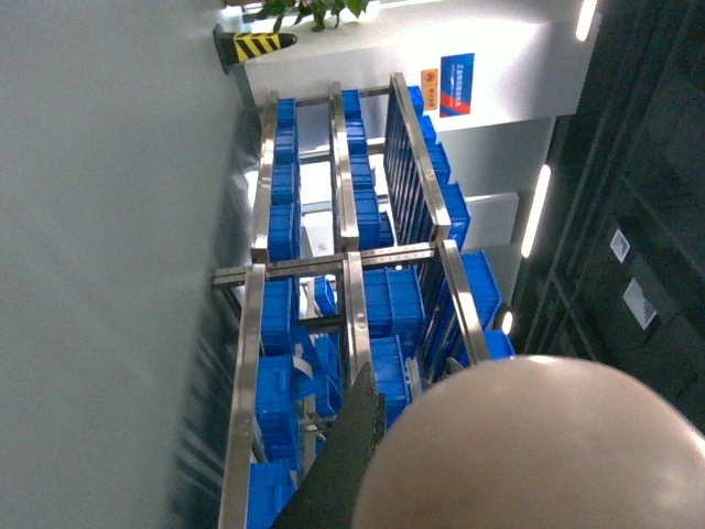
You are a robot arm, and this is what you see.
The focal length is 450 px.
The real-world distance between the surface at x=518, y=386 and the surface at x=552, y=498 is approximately 0.020 meters.
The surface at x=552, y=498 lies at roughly 0.067 meters from the camera.
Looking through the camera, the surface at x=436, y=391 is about 0.090 meters away.
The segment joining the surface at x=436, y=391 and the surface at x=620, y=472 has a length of 0.034 meters.
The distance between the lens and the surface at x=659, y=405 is 0.076 meters.
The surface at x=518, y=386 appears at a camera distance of 0.082 meters.
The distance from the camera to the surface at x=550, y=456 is 0.071 meters.
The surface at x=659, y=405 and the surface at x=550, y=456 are 0.023 meters apart.
